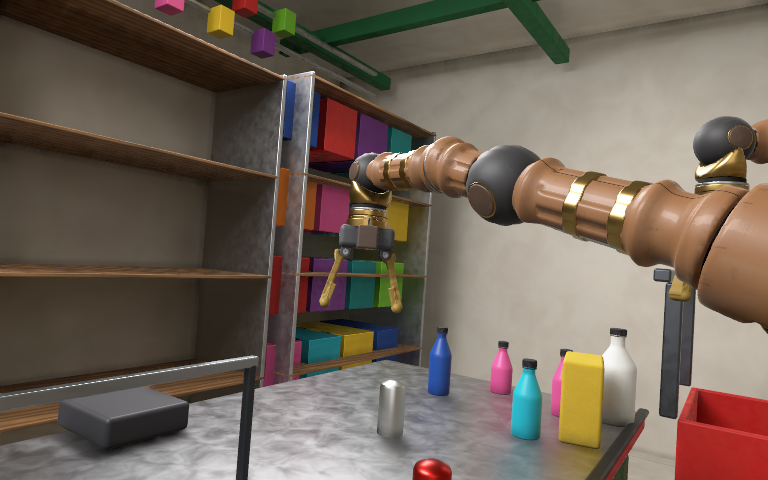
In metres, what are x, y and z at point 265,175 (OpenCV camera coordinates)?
(-0.674, -0.367, 2.929)

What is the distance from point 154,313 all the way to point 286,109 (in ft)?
4.759

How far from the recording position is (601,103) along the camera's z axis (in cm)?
433.5

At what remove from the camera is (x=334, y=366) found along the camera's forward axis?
3.349 metres

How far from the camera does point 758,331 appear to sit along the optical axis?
3634mm

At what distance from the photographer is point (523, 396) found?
1.196m

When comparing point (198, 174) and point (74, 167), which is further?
point (198, 174)

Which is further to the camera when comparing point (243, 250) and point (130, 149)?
point (243, 250)

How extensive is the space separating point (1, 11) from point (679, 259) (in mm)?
2962

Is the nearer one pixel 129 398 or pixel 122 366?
pixel 129 398

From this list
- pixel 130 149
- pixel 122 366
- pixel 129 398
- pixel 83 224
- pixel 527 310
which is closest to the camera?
pixel 129 398

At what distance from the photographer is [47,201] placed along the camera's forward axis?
2571 millimetres

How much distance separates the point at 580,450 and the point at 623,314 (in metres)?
3.332

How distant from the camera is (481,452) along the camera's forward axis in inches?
43.08

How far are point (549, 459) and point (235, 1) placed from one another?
340.1cm

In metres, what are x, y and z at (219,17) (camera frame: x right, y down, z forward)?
(-1.032, -1.396, 3.232)

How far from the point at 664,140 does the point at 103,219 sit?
157.15 inches

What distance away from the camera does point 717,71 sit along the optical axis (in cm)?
388.0

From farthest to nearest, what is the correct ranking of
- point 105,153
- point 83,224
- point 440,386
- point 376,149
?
point 376,149 → point 83,224 → point 105,153 → point 440,386

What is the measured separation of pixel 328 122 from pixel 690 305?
2.334 meters

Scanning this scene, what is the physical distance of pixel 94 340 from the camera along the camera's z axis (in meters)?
2.787

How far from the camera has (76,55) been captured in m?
2.656

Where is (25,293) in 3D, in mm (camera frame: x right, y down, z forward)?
(-1746, 261, 2507)
